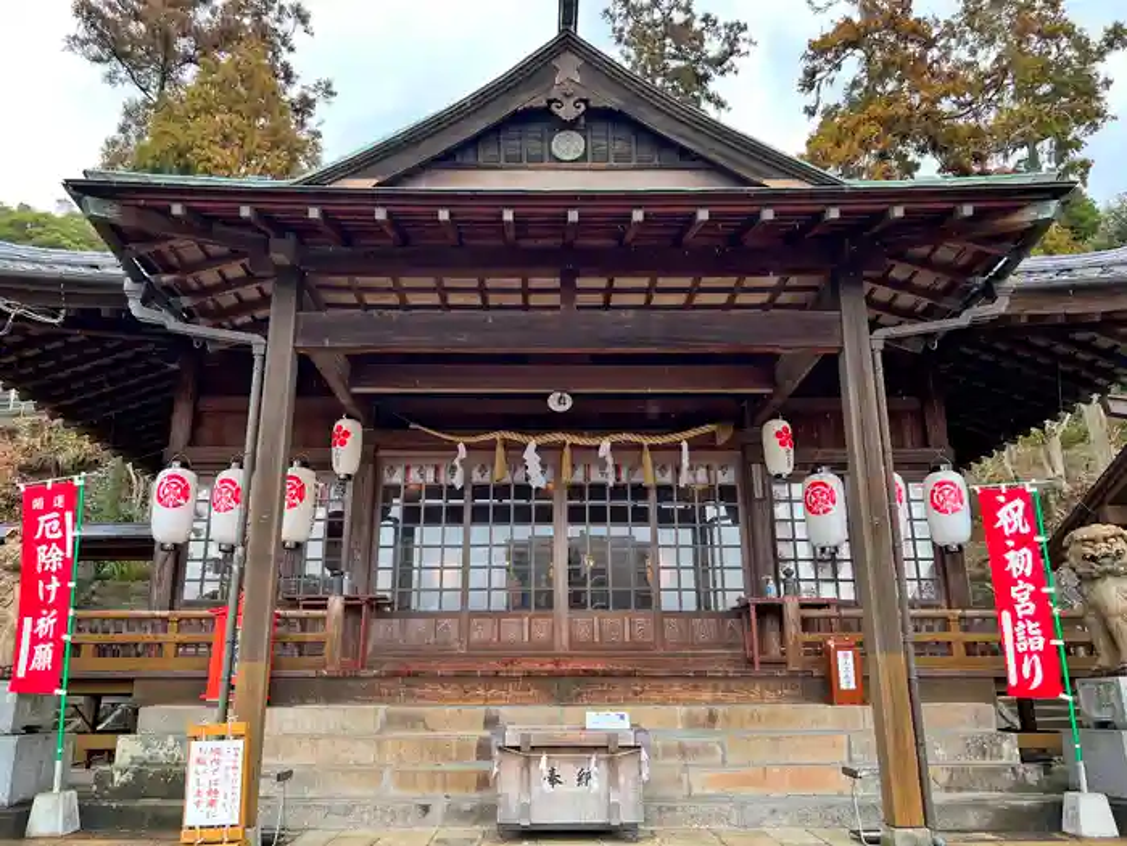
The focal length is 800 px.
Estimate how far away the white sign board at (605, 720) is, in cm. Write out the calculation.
Opposite edges: (584, 720), (630, 720)
Actual size ≈ 37.9 cm
Size in pixels = 630 - 584 = 46 px
Depth = focal length · actual size / size in pixels = 800 · 37.9 / 46 = 659.1 cm
